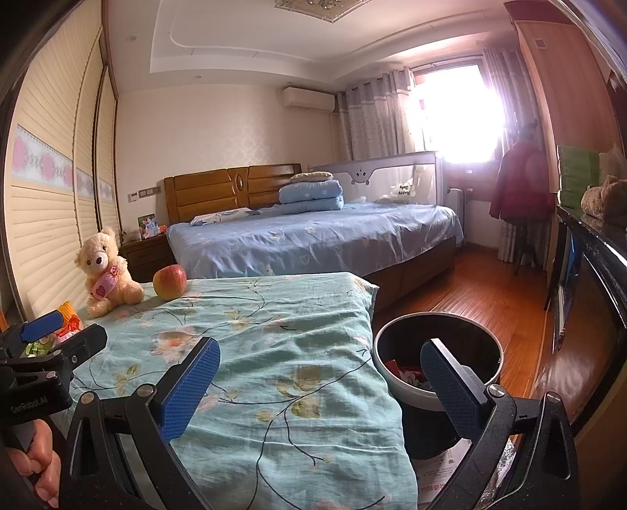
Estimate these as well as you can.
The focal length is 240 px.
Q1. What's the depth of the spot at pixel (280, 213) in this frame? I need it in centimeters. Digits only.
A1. 207.7

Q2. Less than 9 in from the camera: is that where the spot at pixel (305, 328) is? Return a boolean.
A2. false

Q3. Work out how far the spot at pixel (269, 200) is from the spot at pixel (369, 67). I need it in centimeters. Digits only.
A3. 218.0

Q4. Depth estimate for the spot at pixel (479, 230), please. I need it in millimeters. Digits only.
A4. 2145

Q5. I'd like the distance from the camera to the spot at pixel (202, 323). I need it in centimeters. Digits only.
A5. 39.2

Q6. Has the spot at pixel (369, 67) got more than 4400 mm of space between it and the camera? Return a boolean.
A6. false

